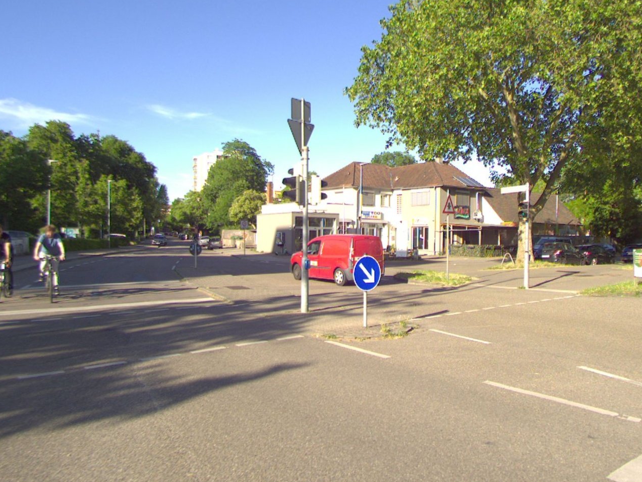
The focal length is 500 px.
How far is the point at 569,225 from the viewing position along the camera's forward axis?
53.4 meters

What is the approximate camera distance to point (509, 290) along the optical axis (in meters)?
15.3

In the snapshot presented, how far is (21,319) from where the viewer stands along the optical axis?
9.46m

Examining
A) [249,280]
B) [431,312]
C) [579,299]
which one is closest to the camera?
[431,312]

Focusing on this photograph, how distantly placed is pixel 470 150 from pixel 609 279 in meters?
14.3

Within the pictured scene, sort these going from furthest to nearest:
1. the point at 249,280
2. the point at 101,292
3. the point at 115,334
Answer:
the point at 249,280, the point at 101,292, the point at 115,334

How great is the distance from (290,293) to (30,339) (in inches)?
274

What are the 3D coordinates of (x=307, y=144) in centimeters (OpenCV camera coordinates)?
(-27, -201, 1085)

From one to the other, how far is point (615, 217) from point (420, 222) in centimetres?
2850

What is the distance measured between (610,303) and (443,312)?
4681 millimetres

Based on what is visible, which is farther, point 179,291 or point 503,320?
point 179,291

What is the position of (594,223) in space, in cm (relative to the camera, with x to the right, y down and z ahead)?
(3180, -189, 5700)

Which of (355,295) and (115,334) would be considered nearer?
(115,334)

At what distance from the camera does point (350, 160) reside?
5638 centimetres

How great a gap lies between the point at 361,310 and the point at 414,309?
1259mm

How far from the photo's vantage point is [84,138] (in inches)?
2861

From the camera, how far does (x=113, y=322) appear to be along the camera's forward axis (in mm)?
9269

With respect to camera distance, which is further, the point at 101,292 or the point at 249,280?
the point at 249,280

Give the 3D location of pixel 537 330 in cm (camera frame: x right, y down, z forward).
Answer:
(364, 145, 830)

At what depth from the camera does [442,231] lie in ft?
157

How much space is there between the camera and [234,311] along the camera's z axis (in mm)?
10598

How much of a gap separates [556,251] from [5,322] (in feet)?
89.0

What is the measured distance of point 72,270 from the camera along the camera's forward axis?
21.9 metres
